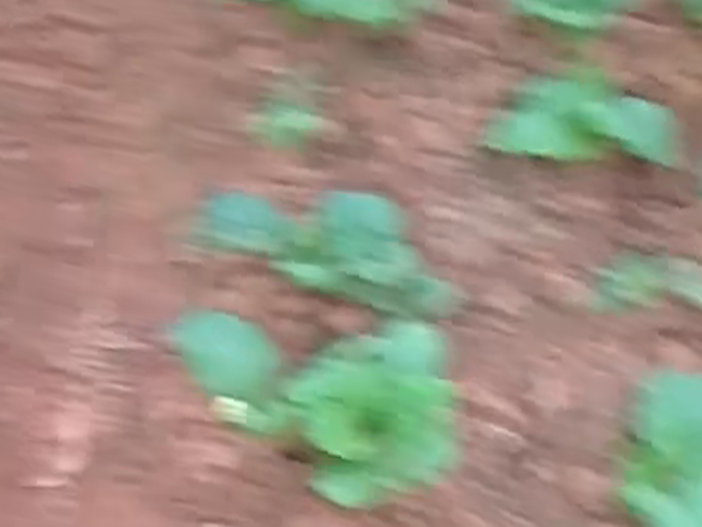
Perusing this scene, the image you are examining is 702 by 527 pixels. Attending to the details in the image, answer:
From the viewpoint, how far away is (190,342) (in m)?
1.475

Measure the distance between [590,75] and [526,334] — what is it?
435 mm

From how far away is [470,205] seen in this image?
5.289 feet

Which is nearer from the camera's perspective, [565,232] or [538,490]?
[538,490]

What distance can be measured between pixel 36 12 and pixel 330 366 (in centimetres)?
96.1

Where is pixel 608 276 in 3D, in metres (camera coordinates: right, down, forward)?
(0.354, 0.017, 1.522)

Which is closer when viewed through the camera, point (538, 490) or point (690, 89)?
point (538, 490)

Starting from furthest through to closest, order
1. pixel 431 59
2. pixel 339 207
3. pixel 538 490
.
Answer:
pixel 431 59
pixel 339 207
pixel 538 490

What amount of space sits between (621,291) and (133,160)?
78.3 cm

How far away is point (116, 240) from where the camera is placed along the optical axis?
1646 mm

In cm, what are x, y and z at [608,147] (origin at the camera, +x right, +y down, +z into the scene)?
(37.1, -16.7, 159.0)

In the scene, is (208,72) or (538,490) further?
(208,72)

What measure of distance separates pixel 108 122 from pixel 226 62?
0.219 meters

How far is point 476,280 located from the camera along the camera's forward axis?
59.38 inches

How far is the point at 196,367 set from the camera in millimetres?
1455

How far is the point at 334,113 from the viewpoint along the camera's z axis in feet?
5.582

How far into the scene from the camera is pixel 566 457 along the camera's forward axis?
53.44 inches

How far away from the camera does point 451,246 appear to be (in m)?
1.580

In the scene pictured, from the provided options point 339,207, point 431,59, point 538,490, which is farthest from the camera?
point 431,59

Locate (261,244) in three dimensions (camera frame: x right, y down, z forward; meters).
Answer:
(-0.120, -0.025, 1.485)

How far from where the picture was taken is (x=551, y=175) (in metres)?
1.592

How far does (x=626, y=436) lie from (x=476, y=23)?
0.742 metres

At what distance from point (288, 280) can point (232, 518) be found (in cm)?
31.9
